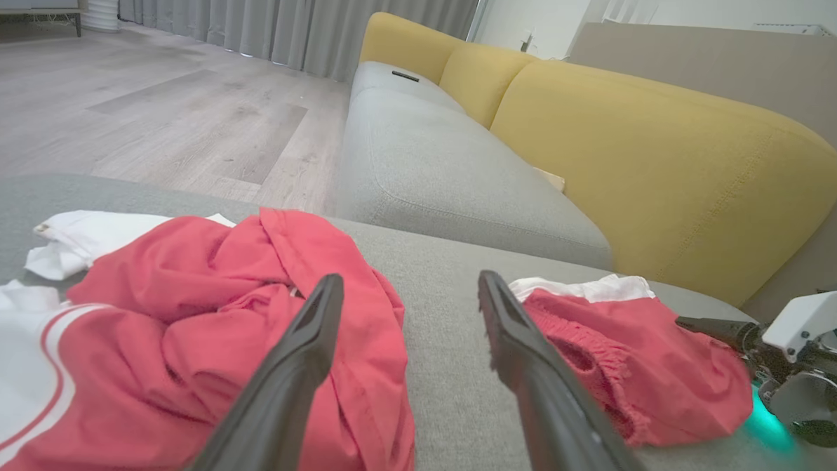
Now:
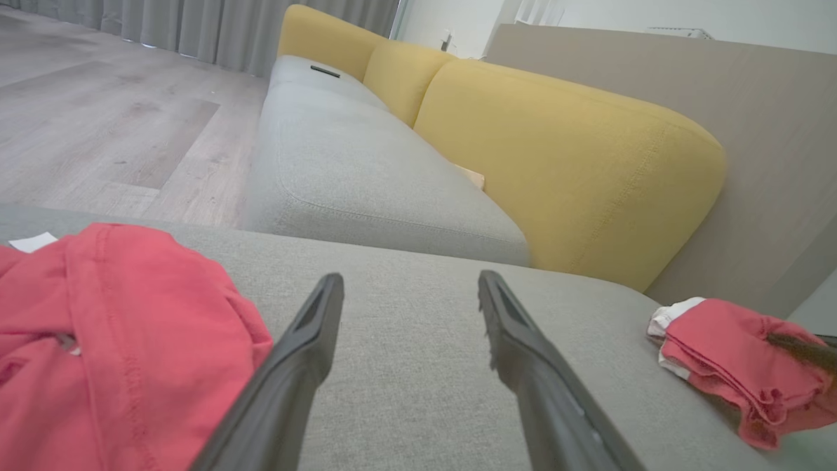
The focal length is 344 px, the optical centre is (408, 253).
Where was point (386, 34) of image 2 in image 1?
[463, 37]
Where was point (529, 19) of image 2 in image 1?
[618, 17]
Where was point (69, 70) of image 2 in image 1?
[184, 78]
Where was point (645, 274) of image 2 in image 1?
[741, 289]
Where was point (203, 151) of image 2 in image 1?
[294, 151]
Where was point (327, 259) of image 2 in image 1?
[426, 249]
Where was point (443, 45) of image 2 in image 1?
[523, 46]
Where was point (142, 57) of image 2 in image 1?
[242, 66]
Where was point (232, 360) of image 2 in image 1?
[385, 315]
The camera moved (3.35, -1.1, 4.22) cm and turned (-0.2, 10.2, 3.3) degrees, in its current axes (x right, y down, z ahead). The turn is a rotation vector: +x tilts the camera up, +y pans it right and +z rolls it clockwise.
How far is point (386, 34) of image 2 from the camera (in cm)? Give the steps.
Same point in image 1: (463, 37)
Lens distortion: small
Corrected for the turn = (463, 37) rotated by (0.2, -10.2, -3.3) degrees = (389, 36)
Parallax in x = 389 - 386 = 3 px, too small to triangulate
Depth by eye ≈ 321.6 cm
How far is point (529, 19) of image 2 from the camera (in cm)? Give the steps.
Same point in image 1: (618, 17)
Lens distortion: too large to triangulate
Depth by eye ≈ 160.2 cm
